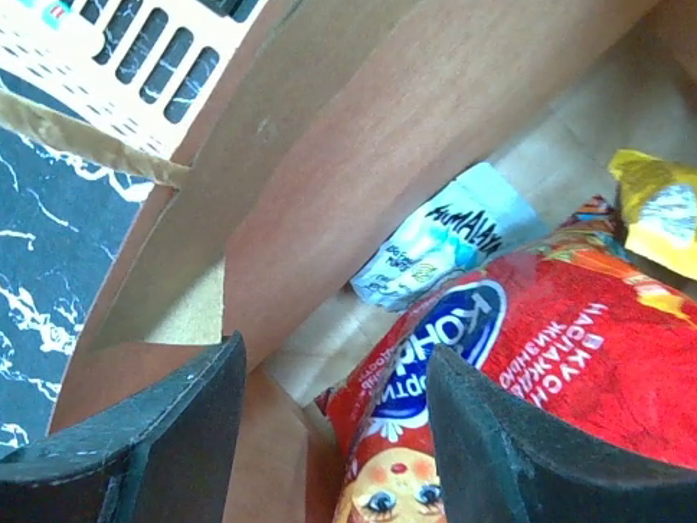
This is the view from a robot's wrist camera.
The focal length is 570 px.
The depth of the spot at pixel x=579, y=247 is 26.3 centimetres.
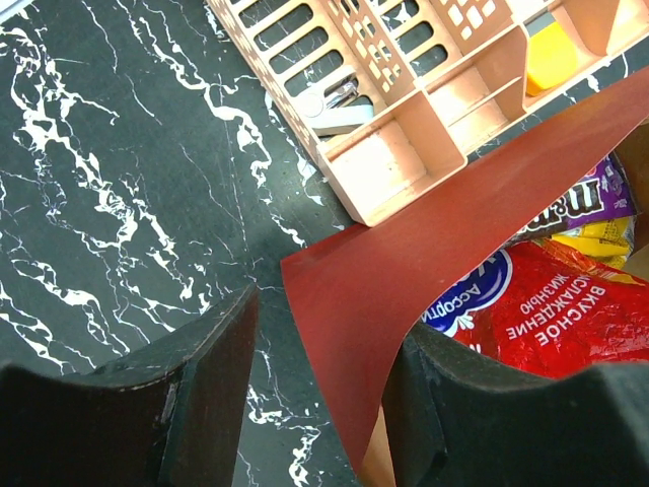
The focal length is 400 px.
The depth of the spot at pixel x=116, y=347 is 37.4 centimetres.
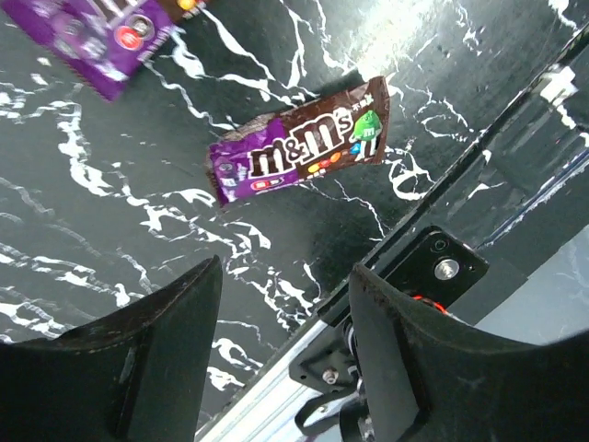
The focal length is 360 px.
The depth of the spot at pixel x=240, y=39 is 21.3 centimetres.
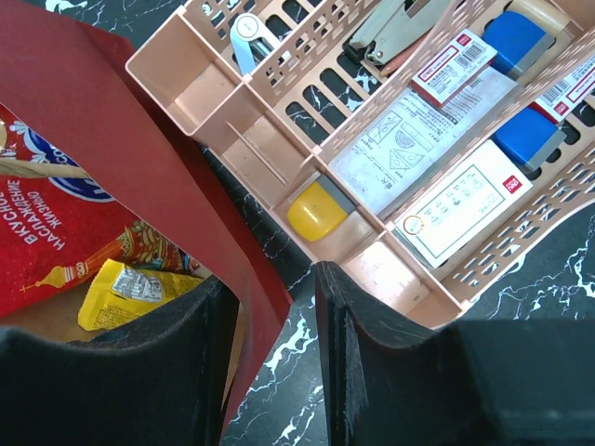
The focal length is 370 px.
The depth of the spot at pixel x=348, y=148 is 35.3 centimetres.
